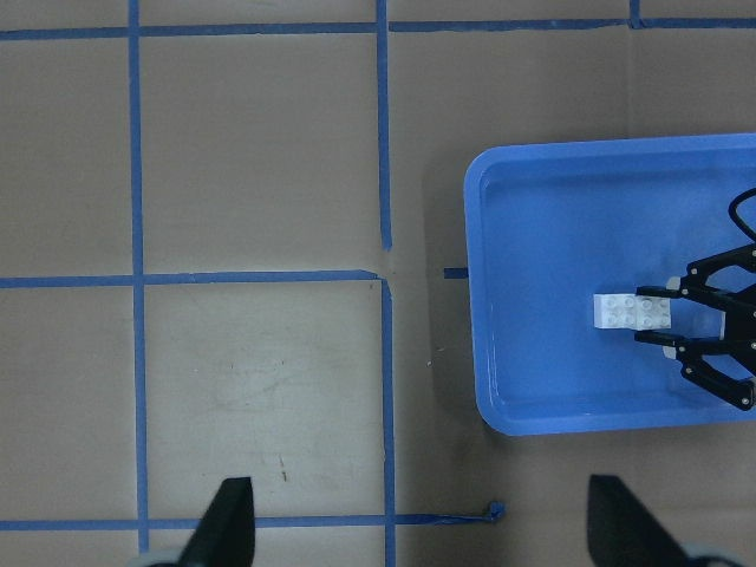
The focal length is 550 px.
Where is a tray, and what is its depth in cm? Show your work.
Position in the image: (575, 221)
Opposite edges: (608, 140), (624, 428)
Size in the image = sqrt((624 - 608)^2 + (428 - 140)^2) = 288 px
Real size ≈ 26.5 cm
Depth = focal length * real size / size in the image = 550 * 26.5 / 288 = 50.6 cm
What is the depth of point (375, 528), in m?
0.533
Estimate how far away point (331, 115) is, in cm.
53.3
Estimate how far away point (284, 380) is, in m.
0.533
